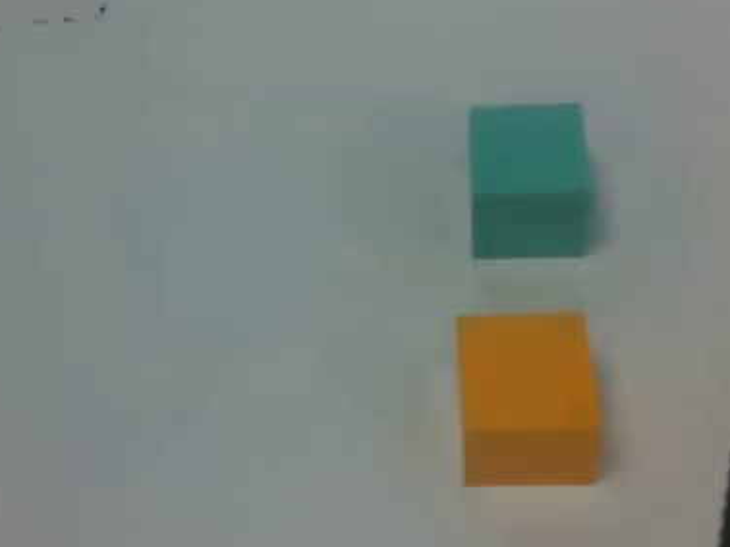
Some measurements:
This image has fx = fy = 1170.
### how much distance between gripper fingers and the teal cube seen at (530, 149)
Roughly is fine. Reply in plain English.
Straight-line range from the fingertips to the teal cube seen at (530, 149): 30 centimeters.

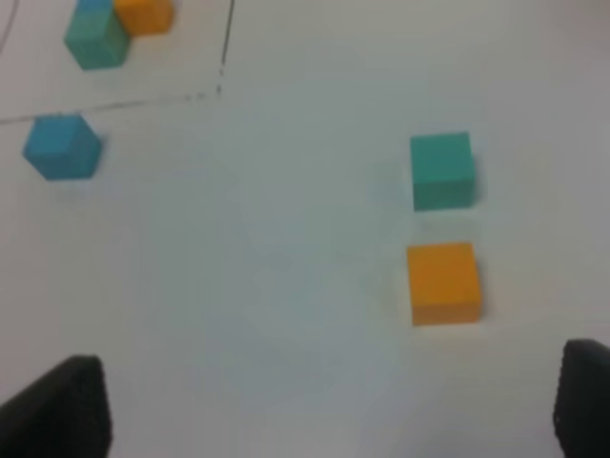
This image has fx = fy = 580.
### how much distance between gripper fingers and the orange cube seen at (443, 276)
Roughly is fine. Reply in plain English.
Straight-line range from the fingertips to the orange cube seen at (443, 276): 23 centimeters.

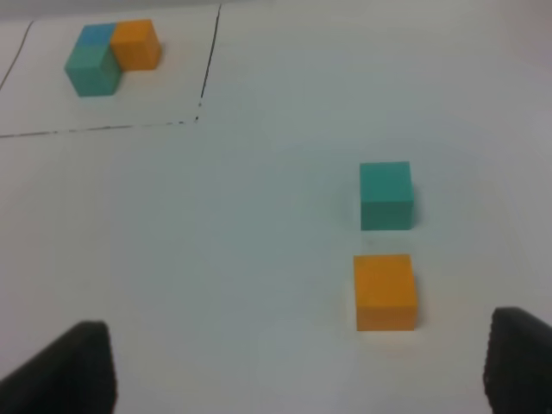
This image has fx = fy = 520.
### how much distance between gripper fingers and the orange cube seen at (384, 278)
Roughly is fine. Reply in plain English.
Straight-line range from the fingertips to the orange cube seen at (384, 278): 24 centimeters.

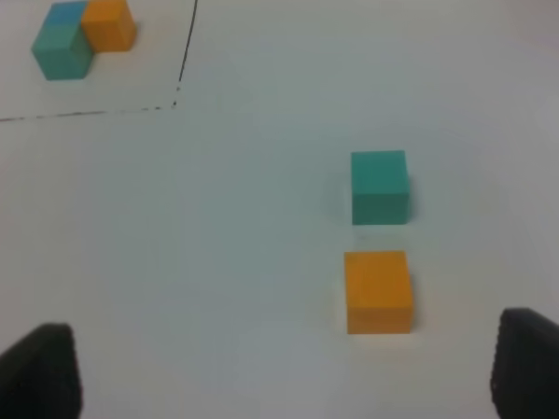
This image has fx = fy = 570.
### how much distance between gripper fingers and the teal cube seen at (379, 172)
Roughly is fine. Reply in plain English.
Straight-line range from the fingertips to the teal cube seen at (379, 172): 30 centimeters.

